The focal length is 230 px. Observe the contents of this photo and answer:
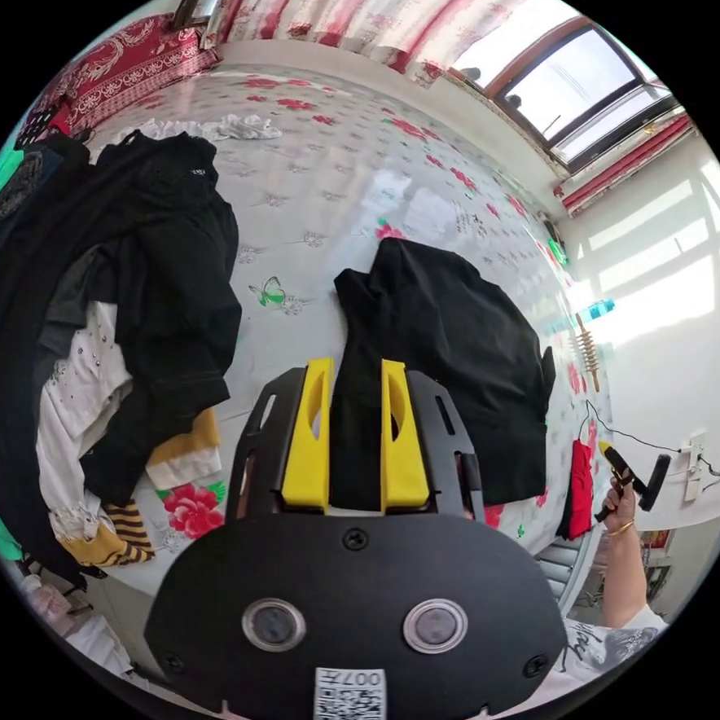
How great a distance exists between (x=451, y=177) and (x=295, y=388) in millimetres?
927

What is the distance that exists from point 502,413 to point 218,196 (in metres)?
0.628

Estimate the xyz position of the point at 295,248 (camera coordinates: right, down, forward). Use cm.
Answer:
(-9.7, -16.8, 31.3)

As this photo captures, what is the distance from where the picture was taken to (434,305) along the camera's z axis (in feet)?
1.189

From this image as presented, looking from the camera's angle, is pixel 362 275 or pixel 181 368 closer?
pixel 181 368

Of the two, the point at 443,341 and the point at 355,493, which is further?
the point at 443,341

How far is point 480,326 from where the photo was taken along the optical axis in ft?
1.381

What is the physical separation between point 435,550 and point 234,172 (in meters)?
0.547

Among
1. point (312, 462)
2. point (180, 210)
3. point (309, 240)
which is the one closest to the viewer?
point (312, 462)

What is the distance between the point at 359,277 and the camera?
0.327 m

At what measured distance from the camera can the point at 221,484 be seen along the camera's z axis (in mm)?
200

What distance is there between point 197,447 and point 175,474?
0.045m

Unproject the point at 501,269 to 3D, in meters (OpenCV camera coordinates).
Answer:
(0.406, -0.261, 0.555)

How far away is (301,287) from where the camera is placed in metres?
0.299

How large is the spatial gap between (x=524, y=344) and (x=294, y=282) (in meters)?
0.525

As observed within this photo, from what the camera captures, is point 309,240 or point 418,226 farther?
point 418,226

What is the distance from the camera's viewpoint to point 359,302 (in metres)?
0.313

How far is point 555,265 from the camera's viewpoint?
893 mm

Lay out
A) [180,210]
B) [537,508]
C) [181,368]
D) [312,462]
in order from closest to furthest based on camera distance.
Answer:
[312,462] < [181,368] < [180,210] < [537,508]

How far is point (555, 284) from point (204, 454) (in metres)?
1.292

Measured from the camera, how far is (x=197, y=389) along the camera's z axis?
168 mm

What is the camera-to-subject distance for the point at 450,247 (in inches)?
18.60

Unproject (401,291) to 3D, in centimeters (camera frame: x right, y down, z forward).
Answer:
(6.4, -10.6, 34.1)
